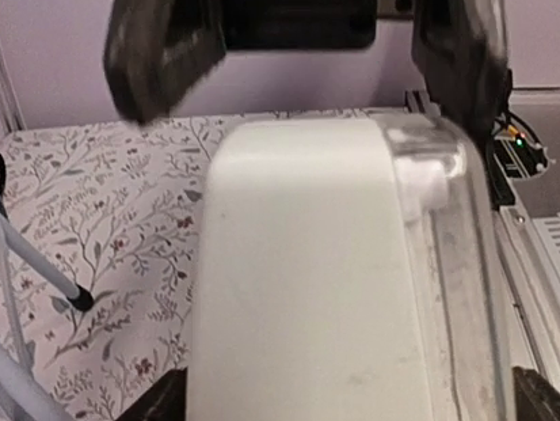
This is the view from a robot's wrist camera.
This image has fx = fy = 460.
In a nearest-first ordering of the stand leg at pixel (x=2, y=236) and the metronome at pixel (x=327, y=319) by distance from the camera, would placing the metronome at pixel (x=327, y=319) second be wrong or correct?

Wrong

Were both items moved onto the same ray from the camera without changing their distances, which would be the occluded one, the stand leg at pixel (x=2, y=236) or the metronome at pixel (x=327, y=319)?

The stand leg

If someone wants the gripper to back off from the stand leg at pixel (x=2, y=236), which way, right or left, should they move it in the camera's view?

Right

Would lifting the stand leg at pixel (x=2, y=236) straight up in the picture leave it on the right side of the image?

No

